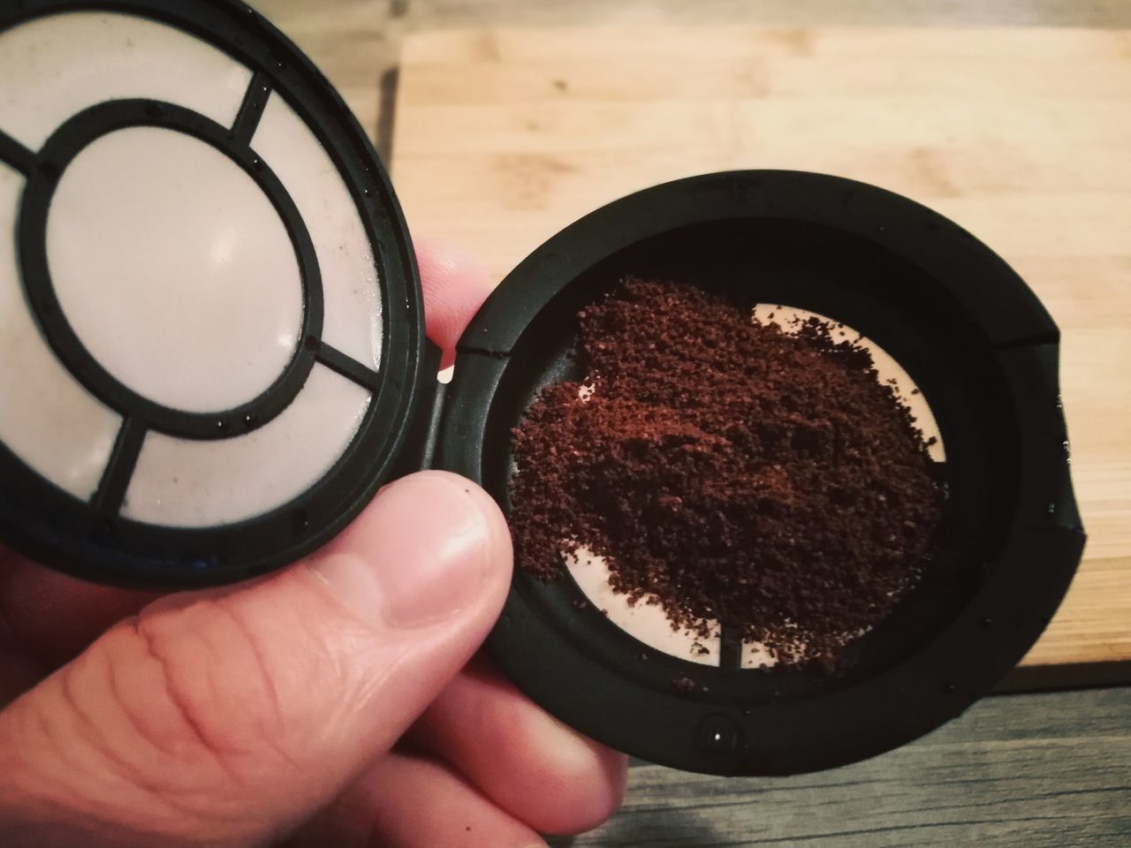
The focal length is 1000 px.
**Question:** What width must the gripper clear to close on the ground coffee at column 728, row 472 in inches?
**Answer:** 1.9

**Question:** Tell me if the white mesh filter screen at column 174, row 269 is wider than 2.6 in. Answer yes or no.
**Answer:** No.

